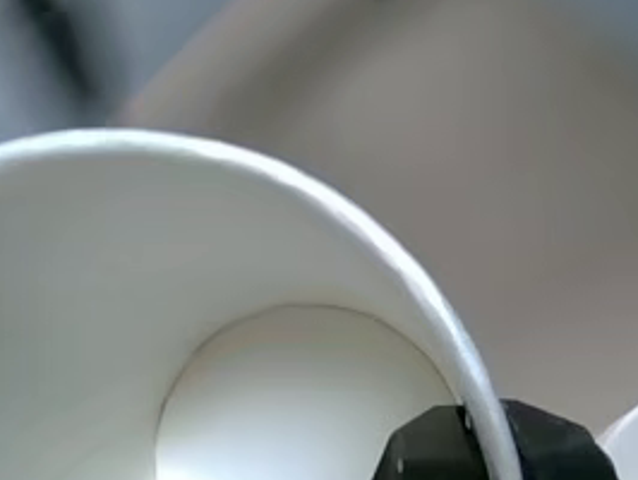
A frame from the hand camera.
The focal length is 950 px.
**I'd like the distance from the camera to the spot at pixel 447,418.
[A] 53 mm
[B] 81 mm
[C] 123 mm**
[B] 81 mm

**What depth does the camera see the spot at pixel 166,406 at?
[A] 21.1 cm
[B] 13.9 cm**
[B] 13.9 cm

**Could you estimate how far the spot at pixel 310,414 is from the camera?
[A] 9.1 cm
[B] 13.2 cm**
[B] 13.2 cm

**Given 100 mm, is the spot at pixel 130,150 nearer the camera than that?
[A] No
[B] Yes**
[B] Yes

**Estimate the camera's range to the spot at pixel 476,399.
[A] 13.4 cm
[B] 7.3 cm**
[B] 7.3 cm

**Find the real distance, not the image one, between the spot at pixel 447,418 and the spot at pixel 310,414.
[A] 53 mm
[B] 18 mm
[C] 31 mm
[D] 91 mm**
[A] 53 mm

